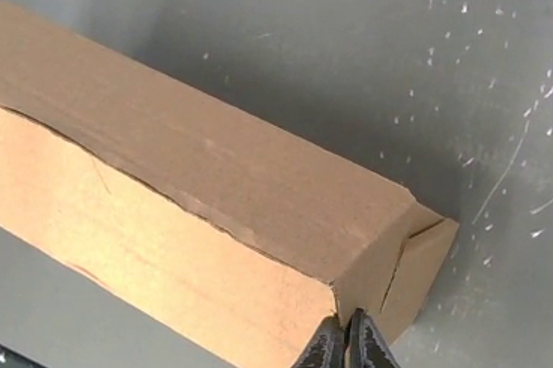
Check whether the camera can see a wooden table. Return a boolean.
false
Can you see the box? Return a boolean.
true
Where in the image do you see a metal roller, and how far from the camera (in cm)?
metal roller not found
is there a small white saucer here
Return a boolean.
false
